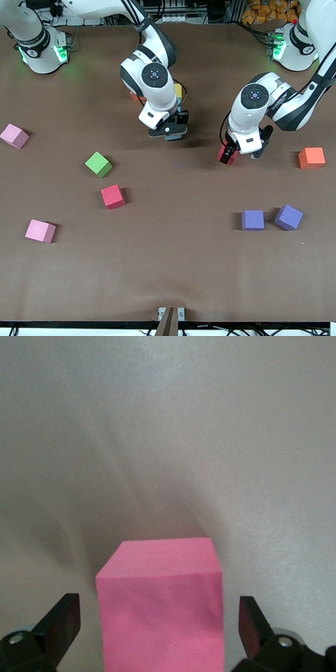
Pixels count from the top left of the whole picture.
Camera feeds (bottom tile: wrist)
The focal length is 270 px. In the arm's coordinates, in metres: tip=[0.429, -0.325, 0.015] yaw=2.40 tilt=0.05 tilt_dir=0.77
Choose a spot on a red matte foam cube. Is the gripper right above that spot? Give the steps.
Red matte foam cube: at (161, 605)
Spot straight below the gripper: (160, 609)
Offset right in the picture ≈ 0.004 m
Offset up in the picture ≈ 0.022 m
Picture right, in the arm's axes = (cos(yaw), sin(yaw)) = (cos(2.40), sin(2.40)) = (-0.737, 0.675)
Picture up, in the arm's axes = (-sin(yaw), cos(yaw)) = (-0.675, -0.737)
Move = offset right × picture right + offset up × picture up = 0.004 × (-0.737, 0.675) + 0.022 × (-0.675, -0.737) = (-0.018, -0.014) m
New position = tip + move = (0.429, -0.325) + (-0.018, -0.014) = (0.411, -0.339) m
Length of the move = √((-0.018)² + (-0.014)²) = 0.023 m
Lined up (within 0.02 m)? 0.023 ≥ 0.02, so no
